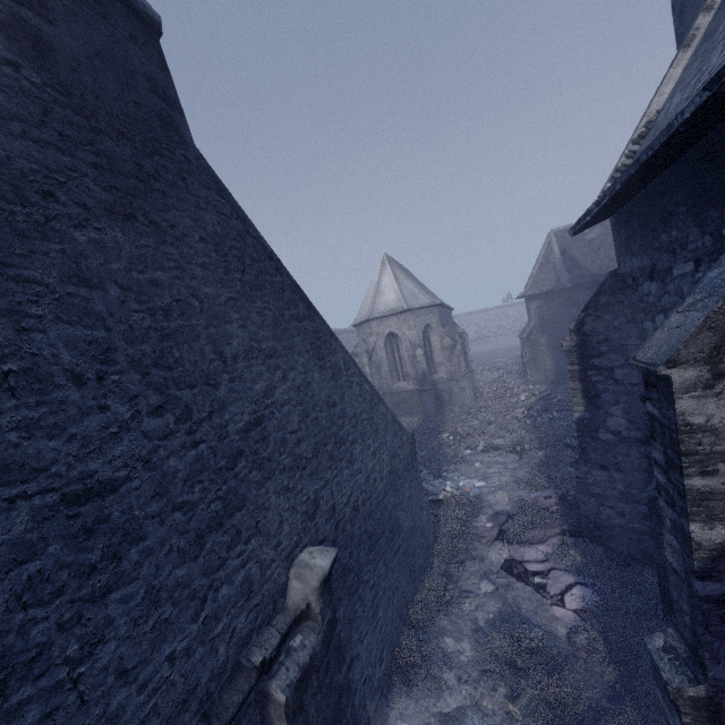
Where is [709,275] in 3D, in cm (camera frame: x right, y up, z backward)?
(311, 78, -324)

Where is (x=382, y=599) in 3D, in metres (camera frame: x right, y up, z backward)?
(0.35, -4.20, -6.41)

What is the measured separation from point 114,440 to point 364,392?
485 centimetres

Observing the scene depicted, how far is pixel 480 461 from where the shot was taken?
15.1 m

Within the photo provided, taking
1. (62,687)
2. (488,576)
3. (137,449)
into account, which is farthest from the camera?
(488,576)

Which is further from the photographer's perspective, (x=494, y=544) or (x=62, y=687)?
(x=494, y=544)

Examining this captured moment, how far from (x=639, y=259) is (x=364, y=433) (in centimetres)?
554

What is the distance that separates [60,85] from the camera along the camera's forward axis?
2.81 m

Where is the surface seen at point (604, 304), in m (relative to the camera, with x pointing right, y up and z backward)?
(4.66, 1.12, -6.99)

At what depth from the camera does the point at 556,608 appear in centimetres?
695

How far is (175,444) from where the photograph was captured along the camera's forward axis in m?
3.22

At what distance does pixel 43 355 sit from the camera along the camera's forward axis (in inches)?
93.3

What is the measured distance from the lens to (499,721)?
17.2 feet

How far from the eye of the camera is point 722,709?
10.1 feet

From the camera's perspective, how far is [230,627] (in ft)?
11.3

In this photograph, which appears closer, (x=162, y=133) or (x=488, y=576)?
(x=162, y=133)

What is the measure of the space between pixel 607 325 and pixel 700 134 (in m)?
3.90

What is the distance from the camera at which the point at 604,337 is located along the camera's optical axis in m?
7.10

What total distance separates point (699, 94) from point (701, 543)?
3.64 m

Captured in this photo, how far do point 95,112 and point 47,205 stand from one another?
1.10 meters

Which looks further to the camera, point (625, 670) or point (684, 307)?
point (625, 670)

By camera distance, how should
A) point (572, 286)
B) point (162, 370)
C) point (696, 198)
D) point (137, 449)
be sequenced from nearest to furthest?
point (137, 449) < point (162, 370) < point (696, 198) < point (572, 286)

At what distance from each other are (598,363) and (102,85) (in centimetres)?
851
